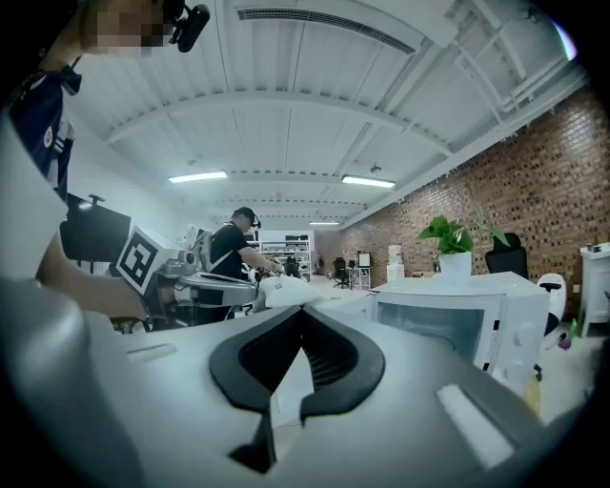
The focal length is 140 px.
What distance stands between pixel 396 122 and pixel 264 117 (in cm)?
184.0

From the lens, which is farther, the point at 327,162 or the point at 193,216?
the point at 193,216

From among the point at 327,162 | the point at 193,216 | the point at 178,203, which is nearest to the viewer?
the point at 327,162

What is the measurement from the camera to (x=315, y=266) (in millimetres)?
5191

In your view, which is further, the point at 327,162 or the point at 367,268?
the point at 367,268

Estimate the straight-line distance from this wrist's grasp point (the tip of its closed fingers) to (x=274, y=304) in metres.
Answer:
0.856

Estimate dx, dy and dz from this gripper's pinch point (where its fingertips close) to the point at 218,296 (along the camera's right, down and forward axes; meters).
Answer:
(-0.109, 0.023, 0.063)

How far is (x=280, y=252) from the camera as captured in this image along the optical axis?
499.1 centimetres

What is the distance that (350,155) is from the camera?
7.983ft

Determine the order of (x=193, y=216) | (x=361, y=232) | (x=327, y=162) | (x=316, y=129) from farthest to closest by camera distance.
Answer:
(x=361, y=232) → (x=193, y=216) → (x=327, y=162) → (x=316, y=129)

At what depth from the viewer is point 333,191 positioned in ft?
12.407

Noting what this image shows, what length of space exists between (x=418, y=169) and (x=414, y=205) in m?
0.853

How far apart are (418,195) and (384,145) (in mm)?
1431

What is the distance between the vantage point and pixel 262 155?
240.7cm

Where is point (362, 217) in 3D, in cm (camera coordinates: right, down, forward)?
(195.8, -77.1, 462.0)

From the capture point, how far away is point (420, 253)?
8.588ft

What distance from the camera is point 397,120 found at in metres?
1.463

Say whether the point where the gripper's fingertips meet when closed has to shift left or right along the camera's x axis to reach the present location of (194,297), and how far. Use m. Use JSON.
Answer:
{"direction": "left", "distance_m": 0.137}

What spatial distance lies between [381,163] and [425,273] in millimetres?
2380

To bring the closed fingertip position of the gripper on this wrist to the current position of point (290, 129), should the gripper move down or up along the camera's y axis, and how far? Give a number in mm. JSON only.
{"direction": "up", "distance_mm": 1726}

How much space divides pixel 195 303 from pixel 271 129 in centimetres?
244.3

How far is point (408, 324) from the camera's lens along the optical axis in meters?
0.478

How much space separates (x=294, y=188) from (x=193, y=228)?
10.759 ft

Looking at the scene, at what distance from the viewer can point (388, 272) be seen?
312.5 cm

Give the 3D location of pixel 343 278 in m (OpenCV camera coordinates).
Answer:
(1.391, 1.364, 4.935)

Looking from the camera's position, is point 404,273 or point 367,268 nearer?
point 404,273

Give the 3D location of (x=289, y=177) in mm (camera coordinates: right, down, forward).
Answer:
(-341, -1403, 3044)
